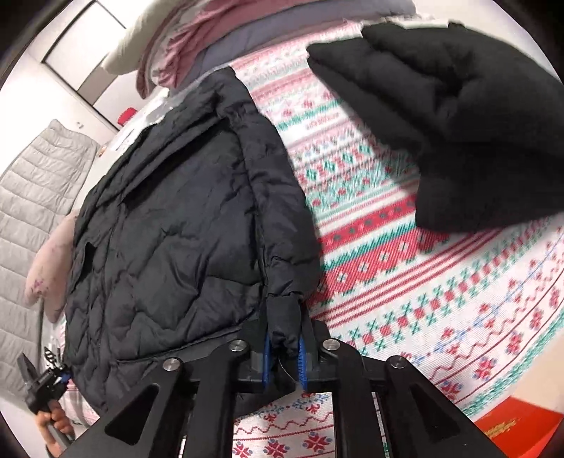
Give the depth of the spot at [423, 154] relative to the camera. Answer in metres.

About 0.089 meters.

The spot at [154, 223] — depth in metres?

About 0.186 meters.

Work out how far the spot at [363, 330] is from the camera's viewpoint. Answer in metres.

About 0.106 meters.

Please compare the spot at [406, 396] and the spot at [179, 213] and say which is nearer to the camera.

The spot at [406, 396].

